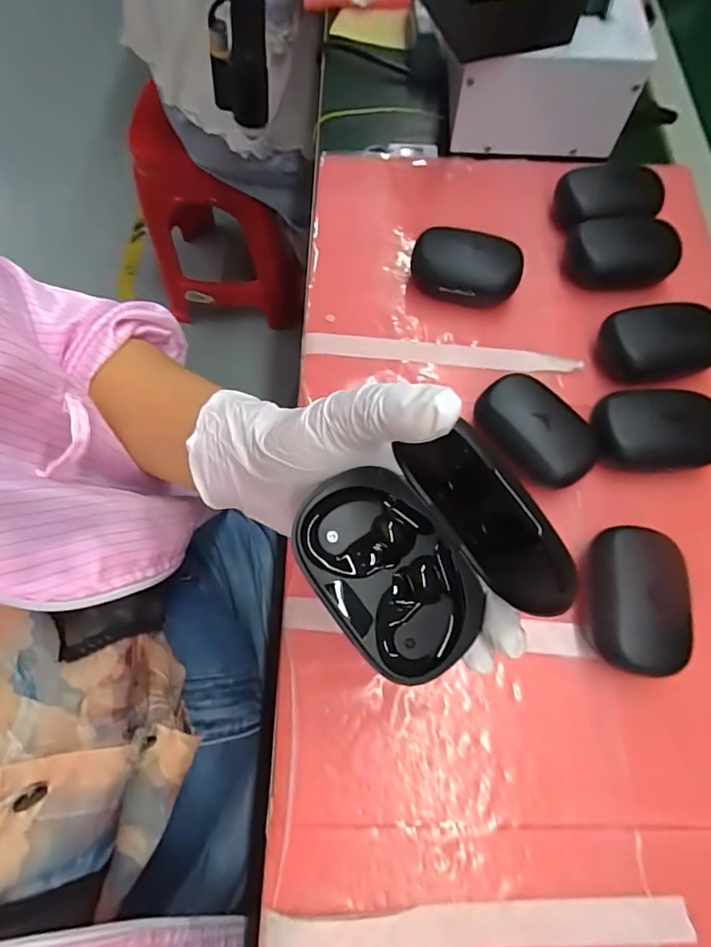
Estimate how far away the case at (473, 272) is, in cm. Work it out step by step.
Opposite edges: (410, 267), (524, 267)
Physical size ≈ 9.0 cm
Size in the image = 524 - 410 = 114 px
Focal length ≈ 490 px
Distance = focal length × physical size / size in the image = 490 × 9.0 / 114 = 38.7 cm
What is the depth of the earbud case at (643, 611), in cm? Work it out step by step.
Opposite edges: (637, 526), (637, 675)
Physical size ≈ 9.0 cm
Size in the image = 675 - 526 = 149 px
Distance = focal length × physical size / size in the image = 490 × 9.0 / 149 = 29.6 cm
